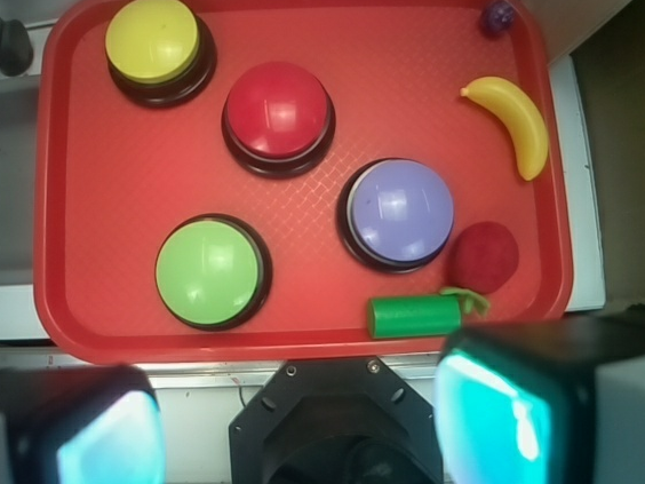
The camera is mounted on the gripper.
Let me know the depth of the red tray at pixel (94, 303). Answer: 319 mm
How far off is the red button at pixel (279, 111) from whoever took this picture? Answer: 306 mm
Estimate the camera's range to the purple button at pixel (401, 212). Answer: 306 mm
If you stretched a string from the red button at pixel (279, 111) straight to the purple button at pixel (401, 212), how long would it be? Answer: 128 mm
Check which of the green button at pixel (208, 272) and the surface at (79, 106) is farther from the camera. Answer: The surface at (79, 106)
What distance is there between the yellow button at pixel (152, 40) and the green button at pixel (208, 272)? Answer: 206 mm
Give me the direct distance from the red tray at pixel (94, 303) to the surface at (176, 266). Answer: 107 mm
